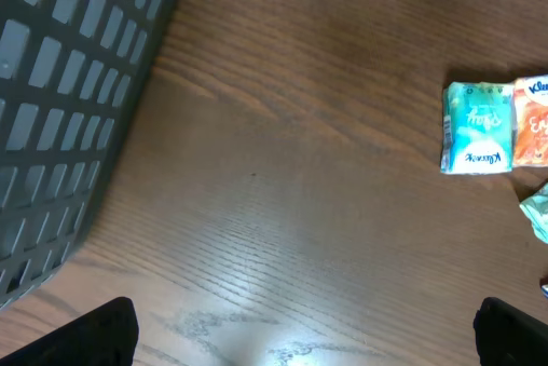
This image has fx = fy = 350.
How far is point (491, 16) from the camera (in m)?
0.306
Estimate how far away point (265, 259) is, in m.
0.333
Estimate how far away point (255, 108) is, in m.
0.321
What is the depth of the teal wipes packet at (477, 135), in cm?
28.4
